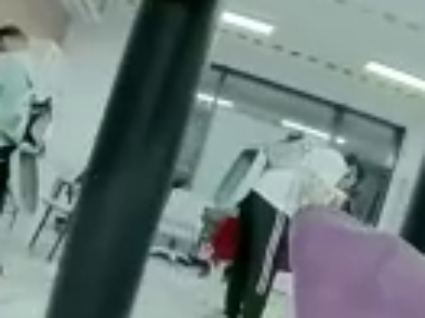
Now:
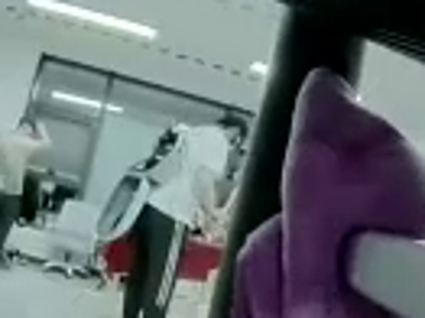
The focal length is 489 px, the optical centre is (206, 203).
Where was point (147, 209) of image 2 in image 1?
[252, 198]
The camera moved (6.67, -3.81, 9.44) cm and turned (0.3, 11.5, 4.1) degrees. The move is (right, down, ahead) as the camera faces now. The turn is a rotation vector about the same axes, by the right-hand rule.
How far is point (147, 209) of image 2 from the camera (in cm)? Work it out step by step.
In image 1: (252, 198)
Lens distortion: small
Corrected for the turn = (252, 198) rotated by (-0.3, -11.5, -4.1) degrees = (153, 201)
Disparity in y = 201 - 209 = -8 px, too small to triangulate
Estimated depth ≈ 303.0 cm
